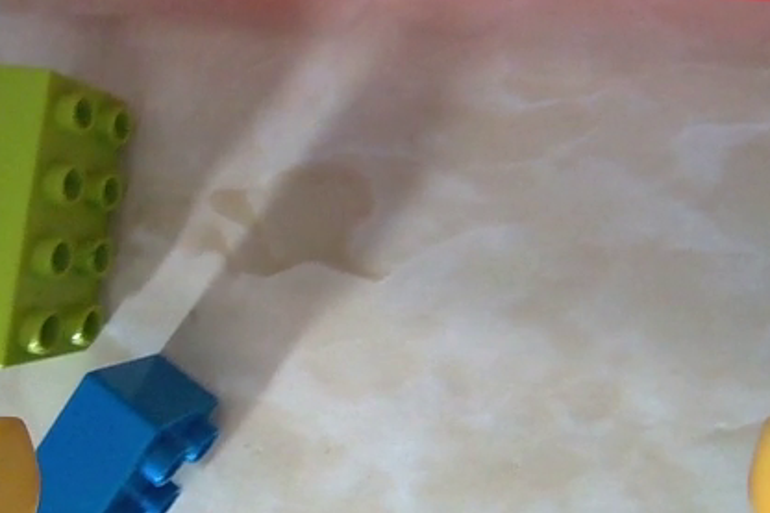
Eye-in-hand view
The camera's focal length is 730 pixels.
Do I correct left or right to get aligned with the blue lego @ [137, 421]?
left

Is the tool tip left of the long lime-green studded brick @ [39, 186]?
No

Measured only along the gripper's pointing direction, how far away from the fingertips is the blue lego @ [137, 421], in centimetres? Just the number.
4.0

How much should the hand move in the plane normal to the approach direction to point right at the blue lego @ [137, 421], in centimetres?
5.0 to the left, 3.3 down

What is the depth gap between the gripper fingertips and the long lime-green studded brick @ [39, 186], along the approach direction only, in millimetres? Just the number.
69

